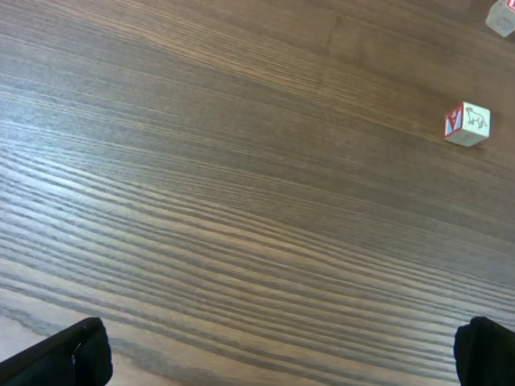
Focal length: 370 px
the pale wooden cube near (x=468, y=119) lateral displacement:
7 inches to the right
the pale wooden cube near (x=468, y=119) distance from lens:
14 inches
